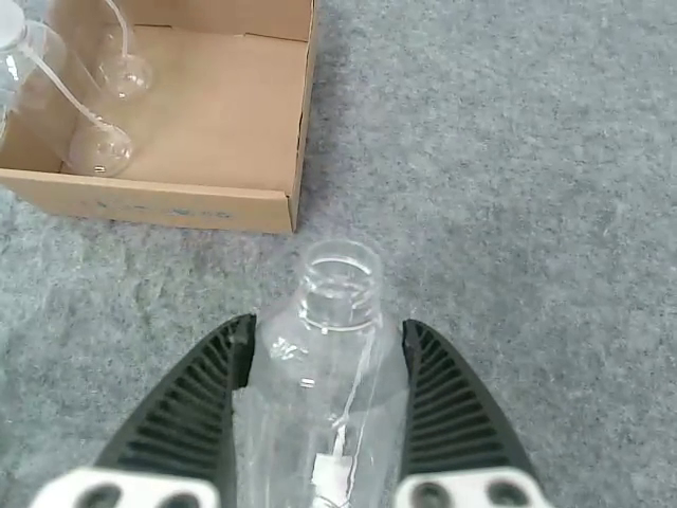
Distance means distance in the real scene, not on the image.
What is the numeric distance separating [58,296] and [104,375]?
0.185ft

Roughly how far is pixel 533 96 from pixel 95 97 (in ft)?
0.980

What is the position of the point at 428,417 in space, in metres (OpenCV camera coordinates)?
(0.016, 0.033, 0.097)

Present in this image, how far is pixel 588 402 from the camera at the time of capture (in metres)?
0.268

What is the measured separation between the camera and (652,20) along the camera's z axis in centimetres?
36.5

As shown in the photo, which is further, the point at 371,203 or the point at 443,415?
the point at 371,203

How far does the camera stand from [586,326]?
11.12 inches

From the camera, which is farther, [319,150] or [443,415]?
[319,150]

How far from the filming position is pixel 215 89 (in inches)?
13.03

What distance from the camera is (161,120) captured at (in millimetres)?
322

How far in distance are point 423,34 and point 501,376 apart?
0.247m

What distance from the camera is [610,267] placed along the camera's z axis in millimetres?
295

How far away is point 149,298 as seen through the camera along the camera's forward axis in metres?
0.284

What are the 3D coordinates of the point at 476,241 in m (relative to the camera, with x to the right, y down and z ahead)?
(0.080, -0.008, 0.299)

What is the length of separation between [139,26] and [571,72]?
1.025 ft

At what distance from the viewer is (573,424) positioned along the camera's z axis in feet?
0.866

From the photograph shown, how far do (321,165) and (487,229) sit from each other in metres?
0.115

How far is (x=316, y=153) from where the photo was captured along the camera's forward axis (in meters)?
0.318

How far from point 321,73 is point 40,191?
192mm

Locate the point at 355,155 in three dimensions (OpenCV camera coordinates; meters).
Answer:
(0.005, -0.067, 0.319)
